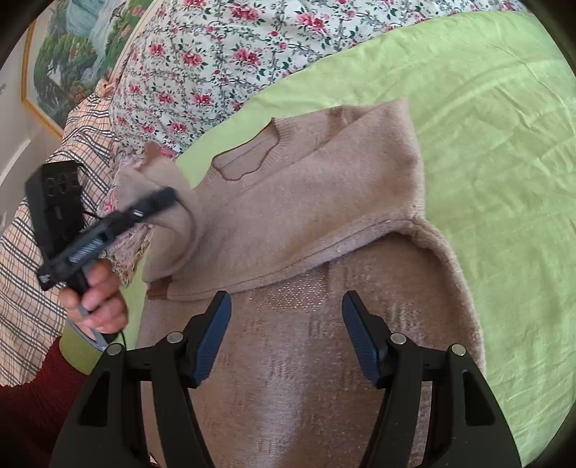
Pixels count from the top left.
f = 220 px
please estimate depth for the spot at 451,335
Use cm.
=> 8.7 cm
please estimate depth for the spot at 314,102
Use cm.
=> 29.1 cm
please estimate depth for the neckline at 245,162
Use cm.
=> 34.7 cm
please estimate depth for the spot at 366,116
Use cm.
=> 21.1 cm
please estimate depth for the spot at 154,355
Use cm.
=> 6.4 cm
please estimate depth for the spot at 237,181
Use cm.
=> 33.6 cm
